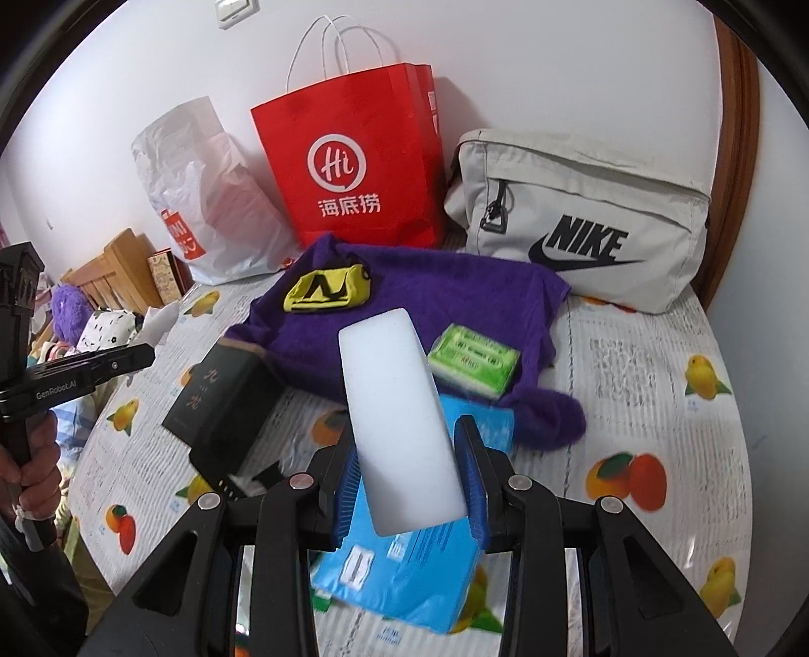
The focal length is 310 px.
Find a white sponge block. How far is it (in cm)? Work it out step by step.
Position in the image: (405, 455)
Edges: (354, 432), (442, 411)
Size in pixels = √((442 - 354)² + (432 - 411)²) = 90 px
Physical size ≈ 3.0 cm
Distance from the camera = focal length · physical size / size in pixels = 310 · 3.0 / 90 = 10.3 cm
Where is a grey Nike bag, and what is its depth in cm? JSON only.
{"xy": [566, 203], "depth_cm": 28.4}
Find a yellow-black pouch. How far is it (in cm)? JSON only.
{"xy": [324, 288], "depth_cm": 38.7}
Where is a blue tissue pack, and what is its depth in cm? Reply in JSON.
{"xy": [414, 578], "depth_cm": 13.6}
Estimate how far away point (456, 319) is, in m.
0.34
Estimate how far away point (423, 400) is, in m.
0.10
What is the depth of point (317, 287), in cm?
39.8
